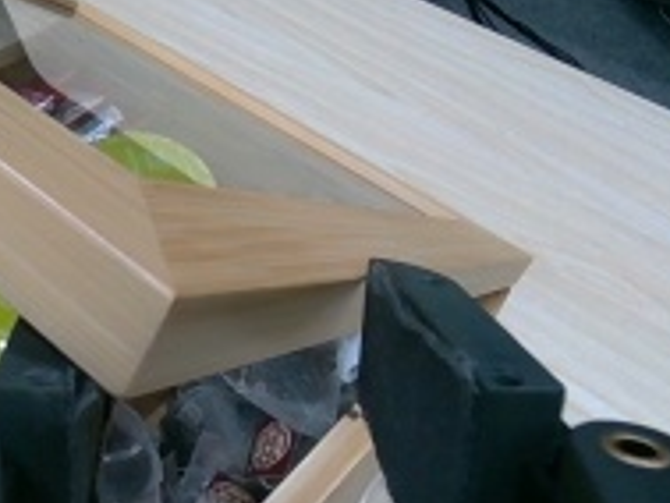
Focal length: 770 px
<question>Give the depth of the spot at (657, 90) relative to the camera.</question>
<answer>The camera is 1.766 m from the spot at (657, 90).</answer>
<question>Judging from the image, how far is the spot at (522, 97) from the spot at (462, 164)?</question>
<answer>Straight line: 0.084 m.</answer>
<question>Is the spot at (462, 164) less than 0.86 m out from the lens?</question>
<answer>yes</answer>
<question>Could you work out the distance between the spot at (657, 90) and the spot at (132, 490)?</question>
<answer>approx 1.751 m</answer>
